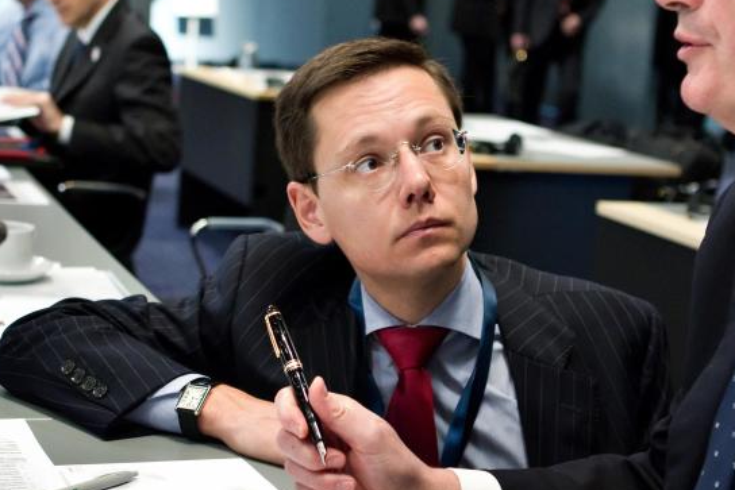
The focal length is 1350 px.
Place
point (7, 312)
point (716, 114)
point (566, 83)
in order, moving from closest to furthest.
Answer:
point (716, 114) → point (7, 312) → point (566, 83)

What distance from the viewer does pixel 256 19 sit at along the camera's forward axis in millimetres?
15002

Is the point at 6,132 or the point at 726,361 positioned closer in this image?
the point at 726,361

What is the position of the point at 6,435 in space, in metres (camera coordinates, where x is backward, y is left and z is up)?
(-1.66, 0.44, -0.23)

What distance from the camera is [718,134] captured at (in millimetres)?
8973

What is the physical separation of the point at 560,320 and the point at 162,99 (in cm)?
275

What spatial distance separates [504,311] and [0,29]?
4431 millimetres

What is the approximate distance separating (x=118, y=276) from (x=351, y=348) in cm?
90

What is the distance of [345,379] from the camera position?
1.80m

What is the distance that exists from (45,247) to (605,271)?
5.62 ft

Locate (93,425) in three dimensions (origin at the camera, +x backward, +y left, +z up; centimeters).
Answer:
(-170, 34, -23)

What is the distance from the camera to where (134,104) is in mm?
4383

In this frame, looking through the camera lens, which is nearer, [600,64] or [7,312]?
[7,312]

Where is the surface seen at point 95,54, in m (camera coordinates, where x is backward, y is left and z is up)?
(-4.48, 0.90, 0.63)

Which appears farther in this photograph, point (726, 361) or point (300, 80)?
point (300, 80)

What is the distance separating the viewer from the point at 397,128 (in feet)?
6.04

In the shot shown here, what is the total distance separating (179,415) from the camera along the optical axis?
169 centimetres

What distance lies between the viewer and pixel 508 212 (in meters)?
4.85

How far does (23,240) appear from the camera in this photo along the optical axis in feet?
8.05

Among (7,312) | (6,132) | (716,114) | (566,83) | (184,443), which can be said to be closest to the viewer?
(716,114)

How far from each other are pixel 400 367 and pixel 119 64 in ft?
9.38

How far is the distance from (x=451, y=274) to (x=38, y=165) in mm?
2458

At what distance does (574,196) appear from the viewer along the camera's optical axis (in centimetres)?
491
